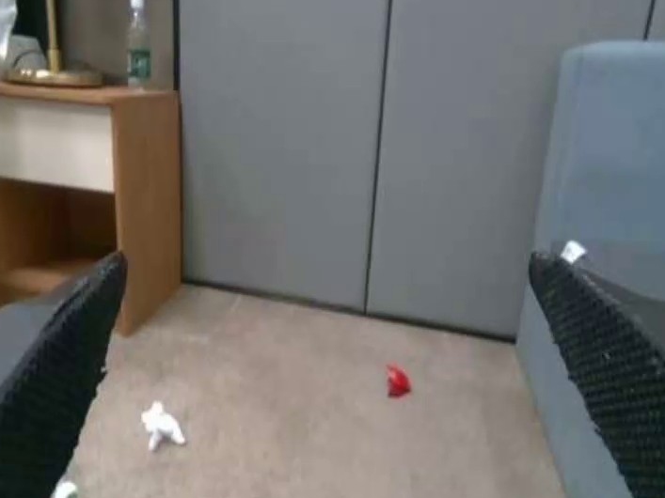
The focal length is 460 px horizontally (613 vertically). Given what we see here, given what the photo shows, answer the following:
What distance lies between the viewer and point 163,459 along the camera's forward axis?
2.538ft

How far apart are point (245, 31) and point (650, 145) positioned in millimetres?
911

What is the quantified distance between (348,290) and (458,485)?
0.578 metres

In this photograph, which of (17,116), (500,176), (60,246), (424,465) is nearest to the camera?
(424,465)

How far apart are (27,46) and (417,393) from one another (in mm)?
1195

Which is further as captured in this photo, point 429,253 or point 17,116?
point 429,253

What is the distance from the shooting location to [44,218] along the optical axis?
1.263 m

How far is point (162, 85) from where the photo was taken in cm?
126.4

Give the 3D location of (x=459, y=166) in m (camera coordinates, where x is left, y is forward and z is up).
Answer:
(-0.312, 1.175, 0.152)

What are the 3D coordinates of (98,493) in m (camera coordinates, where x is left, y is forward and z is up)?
(0.376, 0.693, -0.296)

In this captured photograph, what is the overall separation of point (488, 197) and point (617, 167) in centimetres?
30.1

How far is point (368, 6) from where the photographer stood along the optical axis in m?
1.127

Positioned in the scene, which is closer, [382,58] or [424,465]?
[424,465]

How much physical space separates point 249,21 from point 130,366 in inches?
28.13

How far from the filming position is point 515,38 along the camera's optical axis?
1.084 metres

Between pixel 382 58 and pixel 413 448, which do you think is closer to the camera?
pixel 413 448

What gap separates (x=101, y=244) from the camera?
1388mm

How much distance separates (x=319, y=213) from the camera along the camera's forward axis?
4.191 ft

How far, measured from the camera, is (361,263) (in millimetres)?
1291

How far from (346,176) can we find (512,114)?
1.348 feet

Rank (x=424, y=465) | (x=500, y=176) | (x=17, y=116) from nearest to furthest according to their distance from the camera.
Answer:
(x=424, y=465) < (x=17, y=116) < (x=500, y=176)

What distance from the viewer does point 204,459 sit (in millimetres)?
781

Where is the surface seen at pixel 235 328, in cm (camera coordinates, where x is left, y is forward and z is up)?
(25.4, 117.5, -15.7)
